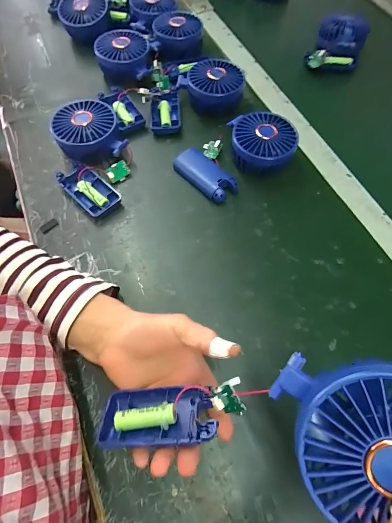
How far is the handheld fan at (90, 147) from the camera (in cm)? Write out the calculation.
Endpoints: (82, 100), (100, 218)
Real span ≈ 16.6 cm
Span in the image = √((100 - 82)² + (218 - 100)²) = 119 px
Focal length ≈ 290 px
Depth = focal length · real span / span in the image = 290 · 16.6 / 119 = 40.5 cm
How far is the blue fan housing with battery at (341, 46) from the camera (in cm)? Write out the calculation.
Endpoints: (306, 66), (367, 23)
Real span ≈ 13.9 cm
Span in the image = √((367 - 306)² + (66 - 23)²) = 75 px
Depth = focal length · real span / span in the image = 290 · 13.9 / 75 = 53.7 cm
